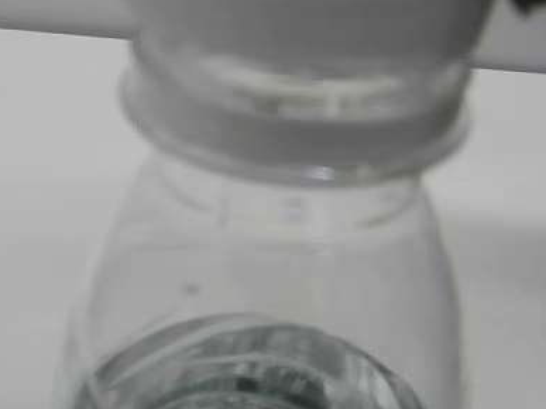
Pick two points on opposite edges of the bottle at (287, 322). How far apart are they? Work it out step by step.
Actual size ≈ 14.6 cm
Edge pixels: (74, 310), (459, 333)
Size in pixels = sqrt((459 - 74)^2 + (333 - 310)^2) = 386 px
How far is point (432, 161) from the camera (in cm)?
37.5
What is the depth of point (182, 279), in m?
0.29
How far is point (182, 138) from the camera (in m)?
0.39
